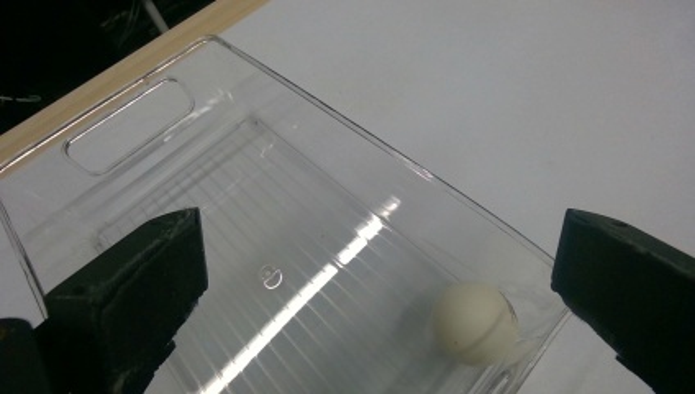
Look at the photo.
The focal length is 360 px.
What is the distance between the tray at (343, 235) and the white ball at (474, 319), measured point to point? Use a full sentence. From the tray at (343, 235) to the white ball at (474, 319) it is 102 mm.
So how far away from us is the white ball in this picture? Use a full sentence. From the lens, the white ball is about 159 mm away.
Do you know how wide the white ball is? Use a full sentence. From the image, the width of the white ball is estimated at 37 mm.
